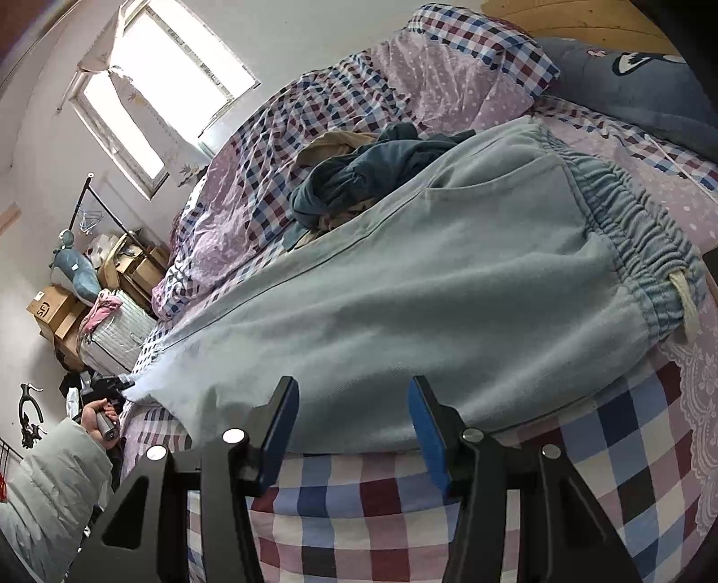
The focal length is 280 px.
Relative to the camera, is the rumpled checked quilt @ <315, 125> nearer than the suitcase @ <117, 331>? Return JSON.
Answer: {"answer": true}
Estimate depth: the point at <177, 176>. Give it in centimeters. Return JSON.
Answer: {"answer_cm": 100.2}
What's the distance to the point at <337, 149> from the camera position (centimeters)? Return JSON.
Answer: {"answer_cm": 58.6}
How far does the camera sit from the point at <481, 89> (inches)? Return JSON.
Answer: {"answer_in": 15.3}
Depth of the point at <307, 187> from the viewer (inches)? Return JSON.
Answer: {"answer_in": 14.8}
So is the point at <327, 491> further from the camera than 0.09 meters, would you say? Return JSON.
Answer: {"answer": true}
